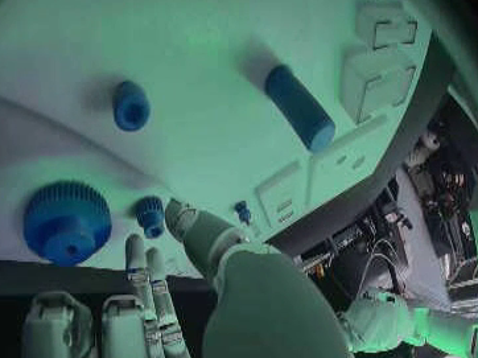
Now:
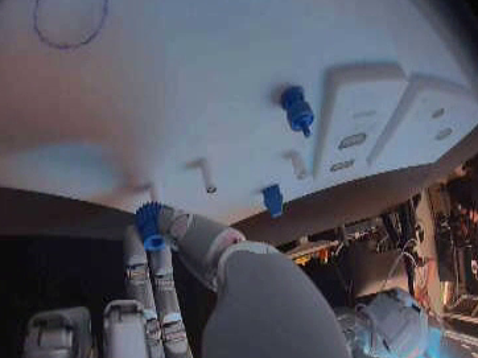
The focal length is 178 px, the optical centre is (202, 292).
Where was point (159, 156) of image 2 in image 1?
[175, 246]
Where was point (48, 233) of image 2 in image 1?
[101, 292]
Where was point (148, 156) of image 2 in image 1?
[170, 248]
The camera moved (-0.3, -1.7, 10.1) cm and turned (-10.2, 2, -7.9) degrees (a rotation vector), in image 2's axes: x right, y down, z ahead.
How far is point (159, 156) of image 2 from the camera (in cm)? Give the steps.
Match in image 1: (175, 246)
Lens distortion: too large to triangulate
Estimated depth ~ 9.9 cm
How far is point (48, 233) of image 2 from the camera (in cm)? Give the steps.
Match in image 1: (101, 292)
Lens distortion: too large to triangulate
Estimated depth ~ 13.5 cm
